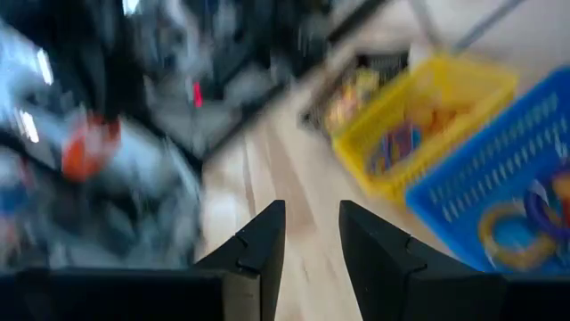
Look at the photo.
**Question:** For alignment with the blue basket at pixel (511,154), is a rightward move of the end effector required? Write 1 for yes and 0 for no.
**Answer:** 1

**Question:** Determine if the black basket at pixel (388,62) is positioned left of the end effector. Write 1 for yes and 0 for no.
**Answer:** 0

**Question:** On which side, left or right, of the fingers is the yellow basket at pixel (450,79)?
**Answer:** Right

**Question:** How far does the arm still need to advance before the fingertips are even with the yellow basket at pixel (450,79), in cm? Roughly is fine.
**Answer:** 24 centimetres

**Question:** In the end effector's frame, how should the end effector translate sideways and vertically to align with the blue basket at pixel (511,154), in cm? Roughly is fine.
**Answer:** 17 centimetres to the right / 2 centimetres down

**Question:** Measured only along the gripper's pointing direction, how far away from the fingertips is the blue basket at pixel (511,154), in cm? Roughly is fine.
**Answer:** 12 centimetres

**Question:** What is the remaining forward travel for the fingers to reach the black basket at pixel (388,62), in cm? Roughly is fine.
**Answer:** 33 centimetres

